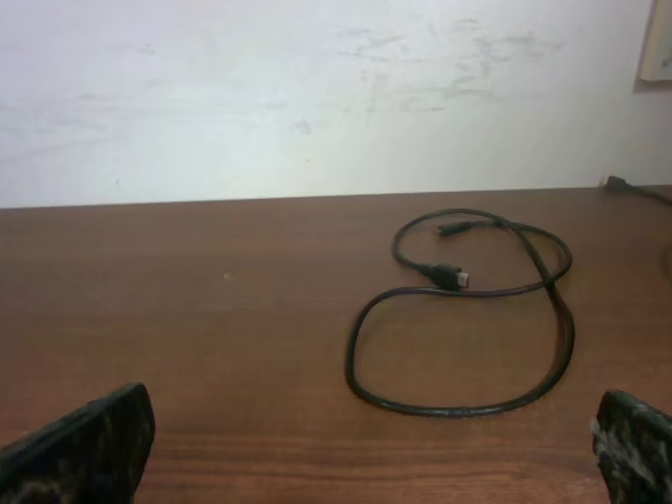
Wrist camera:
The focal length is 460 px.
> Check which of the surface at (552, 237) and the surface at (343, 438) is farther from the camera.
The surface at (552, 237) lies farther out.
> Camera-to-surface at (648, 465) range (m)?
It's roughly 0.073 metres from the lens.
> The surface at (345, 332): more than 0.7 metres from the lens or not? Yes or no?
No
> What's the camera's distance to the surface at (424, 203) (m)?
It's about 0.587 metres away.
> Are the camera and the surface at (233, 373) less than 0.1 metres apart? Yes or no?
No
